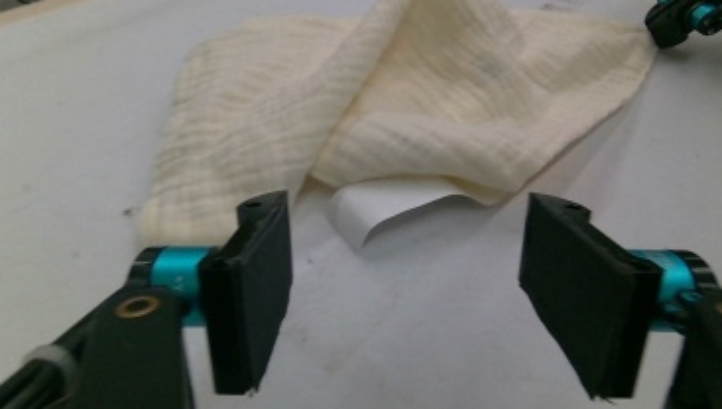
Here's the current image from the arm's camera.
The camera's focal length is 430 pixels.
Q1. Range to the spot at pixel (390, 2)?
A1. Around 21.3 cm.

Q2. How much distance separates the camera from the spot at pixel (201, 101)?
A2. About 22.3 cm from the camera.

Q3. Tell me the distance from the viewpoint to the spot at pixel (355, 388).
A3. About 14.5 cm from the camera.

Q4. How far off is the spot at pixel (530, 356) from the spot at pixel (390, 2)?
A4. Best guess: 17.4 cm.

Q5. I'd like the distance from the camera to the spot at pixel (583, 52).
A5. Depth: 26.3 cm.

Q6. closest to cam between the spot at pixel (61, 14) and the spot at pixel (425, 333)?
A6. The spot at pixel (425, 333), I think.

